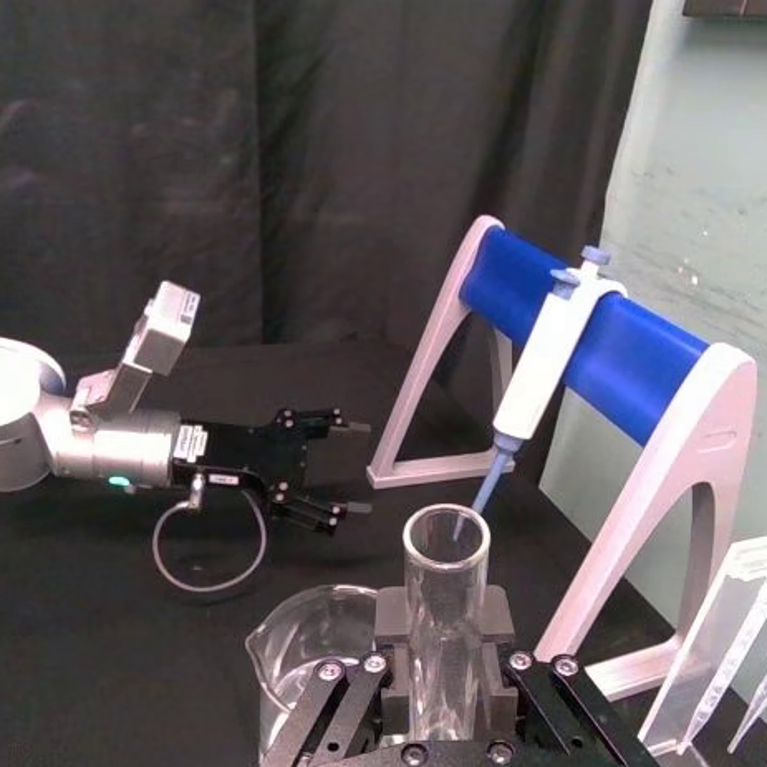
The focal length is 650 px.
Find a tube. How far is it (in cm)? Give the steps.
Pixel: (446, 699)
Endpoints: (408, 622), (479, 622)
Span in pixels = 479 - 408 = 71 px
Physical span ≈ 1.5 cm
Distance from the camera = focal length · physical span / span in pixels = 650 · 1.5 / 71 = 13.7 cm
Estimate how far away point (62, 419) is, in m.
0.445
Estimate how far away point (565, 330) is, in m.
0.425
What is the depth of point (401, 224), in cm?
90.9
